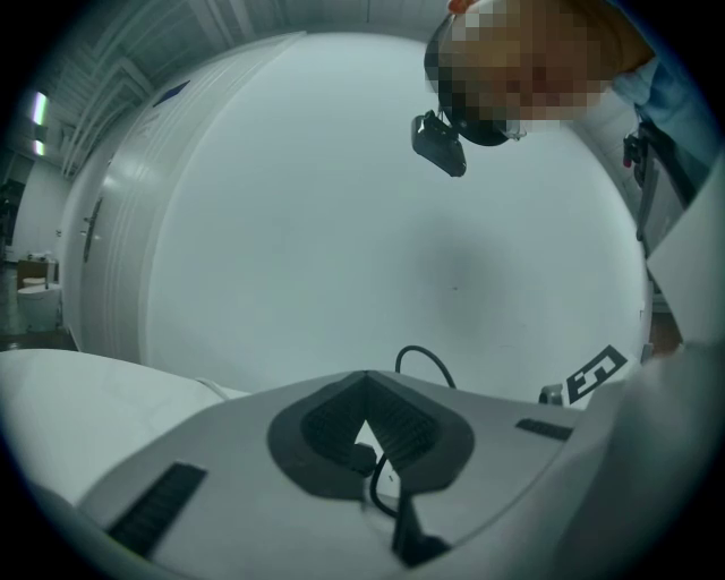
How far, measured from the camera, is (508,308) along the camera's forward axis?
264 mm

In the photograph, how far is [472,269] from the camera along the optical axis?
262 mm

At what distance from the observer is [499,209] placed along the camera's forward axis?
0.26 m

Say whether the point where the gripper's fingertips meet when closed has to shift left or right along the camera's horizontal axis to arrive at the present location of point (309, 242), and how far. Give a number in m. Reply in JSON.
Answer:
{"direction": "left", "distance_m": 0.093}

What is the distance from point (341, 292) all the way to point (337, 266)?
1.60 inches

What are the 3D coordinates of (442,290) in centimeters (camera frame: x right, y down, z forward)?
(12.6, 0.3, 26.2)

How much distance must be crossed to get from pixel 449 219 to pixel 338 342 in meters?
0.27

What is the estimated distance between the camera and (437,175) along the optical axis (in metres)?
0.26

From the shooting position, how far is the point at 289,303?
10.13 inches

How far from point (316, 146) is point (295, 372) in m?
0.40

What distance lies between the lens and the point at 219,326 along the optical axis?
0.26m

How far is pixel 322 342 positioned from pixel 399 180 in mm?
296

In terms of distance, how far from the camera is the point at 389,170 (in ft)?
0.84

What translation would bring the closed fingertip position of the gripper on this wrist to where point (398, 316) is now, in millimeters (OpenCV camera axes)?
(45, -9, 152)

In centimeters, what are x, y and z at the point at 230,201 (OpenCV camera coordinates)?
(-24.9, -16.4, 25.0)

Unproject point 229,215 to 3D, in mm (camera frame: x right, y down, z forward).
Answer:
(-246, -133, 251)

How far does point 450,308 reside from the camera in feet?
0.86

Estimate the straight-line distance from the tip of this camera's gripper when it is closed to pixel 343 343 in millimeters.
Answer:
160

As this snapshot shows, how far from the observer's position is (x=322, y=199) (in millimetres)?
255

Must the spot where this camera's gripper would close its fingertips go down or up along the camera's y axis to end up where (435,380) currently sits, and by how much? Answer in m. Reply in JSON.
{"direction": "down", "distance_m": 0.110}

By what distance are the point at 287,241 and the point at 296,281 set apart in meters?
0.07

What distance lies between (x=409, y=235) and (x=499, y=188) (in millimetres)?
230
